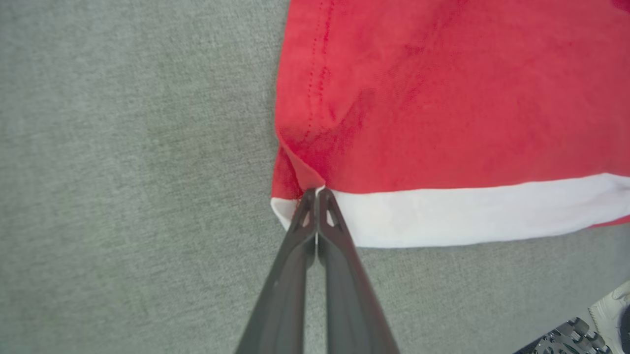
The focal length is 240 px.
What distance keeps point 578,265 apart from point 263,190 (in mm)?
182

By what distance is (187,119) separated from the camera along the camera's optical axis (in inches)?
3.71

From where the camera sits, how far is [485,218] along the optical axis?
11.4cm

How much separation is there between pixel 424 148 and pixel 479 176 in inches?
1.24

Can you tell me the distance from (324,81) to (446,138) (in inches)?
2.44

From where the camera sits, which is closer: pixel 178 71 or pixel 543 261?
pixel 178 71

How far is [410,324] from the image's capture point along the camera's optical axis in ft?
0.37

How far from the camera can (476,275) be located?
117 millimetres

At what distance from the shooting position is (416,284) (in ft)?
0.37

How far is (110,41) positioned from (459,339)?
0.685 feet

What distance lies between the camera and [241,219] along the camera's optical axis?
0.10 metres

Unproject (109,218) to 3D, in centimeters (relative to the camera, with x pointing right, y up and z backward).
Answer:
(-7.8, -1.9, -9.0)

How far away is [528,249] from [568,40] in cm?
11.3

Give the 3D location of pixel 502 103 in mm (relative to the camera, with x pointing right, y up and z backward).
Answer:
(92, 32, -115)

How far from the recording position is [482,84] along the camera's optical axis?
0.11 m

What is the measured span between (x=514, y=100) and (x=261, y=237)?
0.14 meters

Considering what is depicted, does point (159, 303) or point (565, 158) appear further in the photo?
point (565, 158)

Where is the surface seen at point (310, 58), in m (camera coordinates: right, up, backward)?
(-0.001, 0.047, -0.101)

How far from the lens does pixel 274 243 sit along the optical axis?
99mm

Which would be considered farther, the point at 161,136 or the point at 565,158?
the point at 565,158

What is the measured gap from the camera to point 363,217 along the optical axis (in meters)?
0.11
